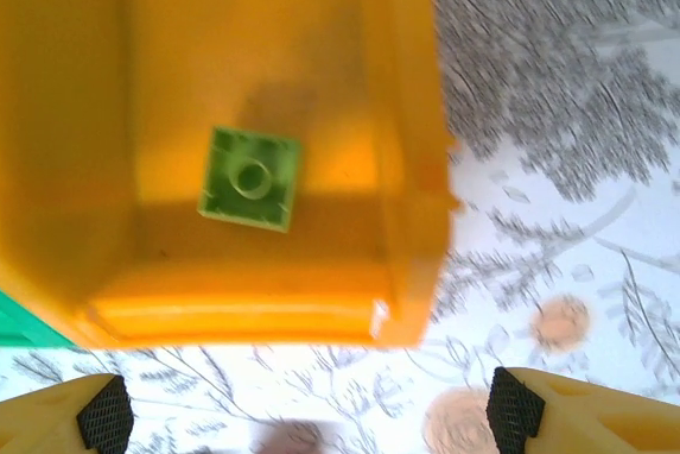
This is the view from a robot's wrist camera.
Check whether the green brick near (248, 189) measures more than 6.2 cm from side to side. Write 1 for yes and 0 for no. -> 0
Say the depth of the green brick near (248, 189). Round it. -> 16 cm or so.
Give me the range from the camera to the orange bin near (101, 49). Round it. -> 17 cm, roughly.
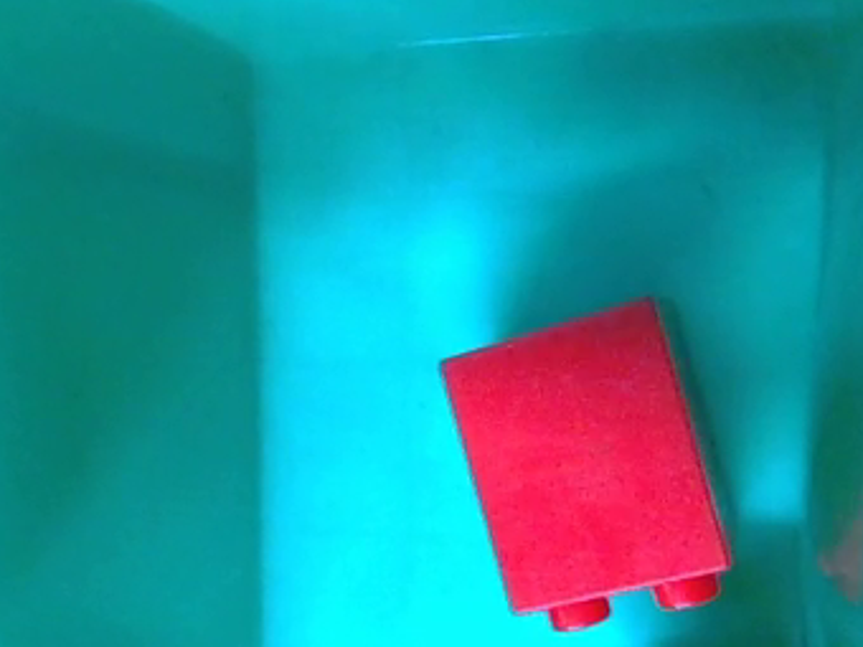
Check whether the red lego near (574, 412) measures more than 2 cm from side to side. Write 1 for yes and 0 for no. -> 1
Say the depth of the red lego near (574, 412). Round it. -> 14 cm or so.
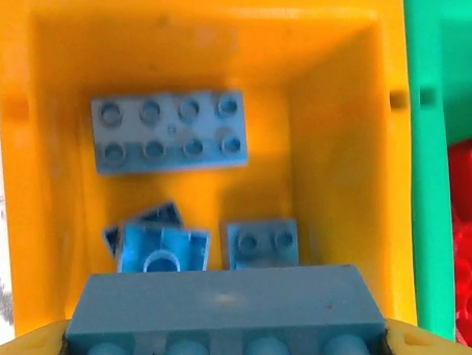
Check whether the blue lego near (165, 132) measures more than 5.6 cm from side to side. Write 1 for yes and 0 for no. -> 0
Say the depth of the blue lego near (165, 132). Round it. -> 17 cm or so.
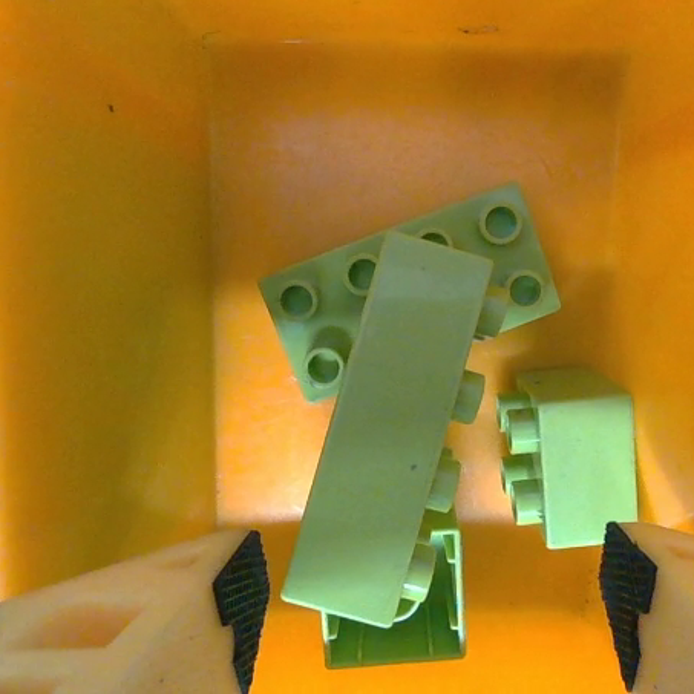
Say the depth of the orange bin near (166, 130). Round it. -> 12 cm or so.
